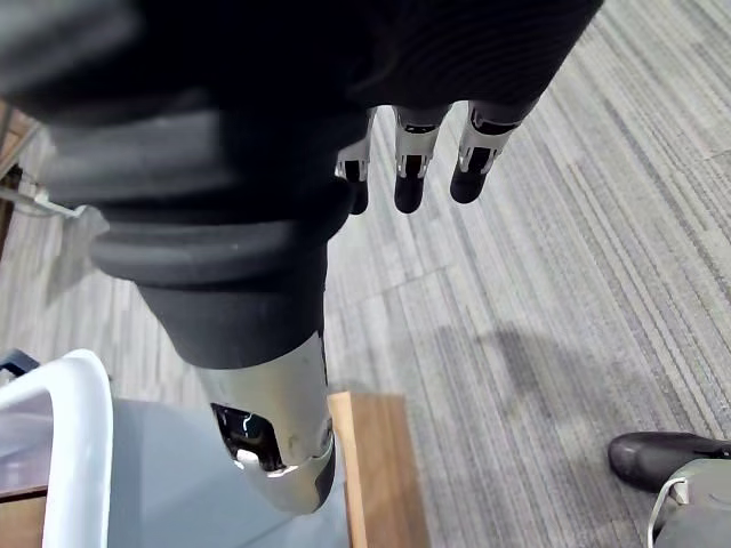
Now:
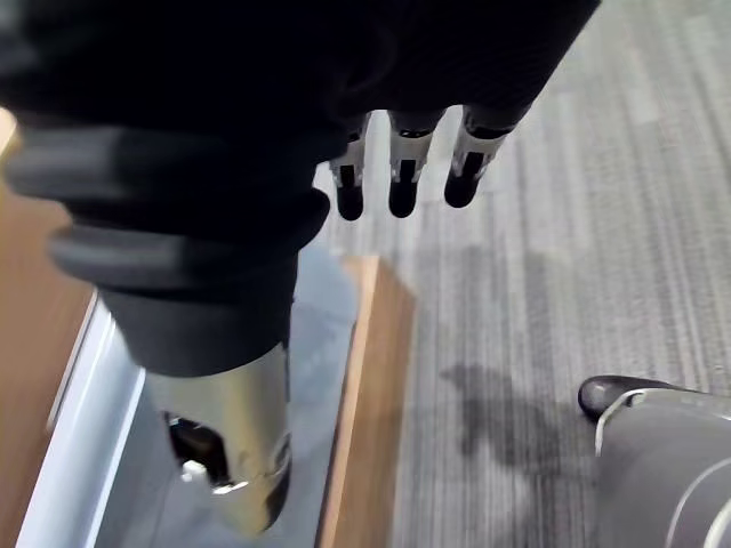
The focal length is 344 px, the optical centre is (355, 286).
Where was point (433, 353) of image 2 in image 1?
[439, 454]
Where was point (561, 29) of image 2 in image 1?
on the gripper
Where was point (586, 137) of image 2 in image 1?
[515, 191]
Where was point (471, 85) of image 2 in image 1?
on the gripper
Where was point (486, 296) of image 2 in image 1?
[472, 379]
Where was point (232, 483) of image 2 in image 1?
on the gripper
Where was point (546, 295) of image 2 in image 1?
[530, 365]
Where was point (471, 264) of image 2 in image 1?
[447, 347]
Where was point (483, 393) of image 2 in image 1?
[502, 489]
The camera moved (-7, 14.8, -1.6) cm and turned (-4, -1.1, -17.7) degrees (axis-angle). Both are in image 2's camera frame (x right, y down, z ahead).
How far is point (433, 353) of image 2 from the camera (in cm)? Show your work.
In image 1: (439, 454)
Lens distortion: small
Without the rotation = (439, 454) rotated by (4, 1.1, 17.7) degrees = (393, 444)
Shift in y = 444 - 353 = 91 px
Pixels from centre = 444 - 286 = 158 px
Depth = (focal length * move down - pixels from centre * move ahead) / shift = (344 * 14.8 - 158 * (-1.6)) / 91 = (5091.2 - (-252.8)) / 91 = 5344 / 91 = 58.7 cm
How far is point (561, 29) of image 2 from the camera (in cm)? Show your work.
In image 1: it moves with the camera, so can't triangulate
Depth by eye: about 7.1 cm
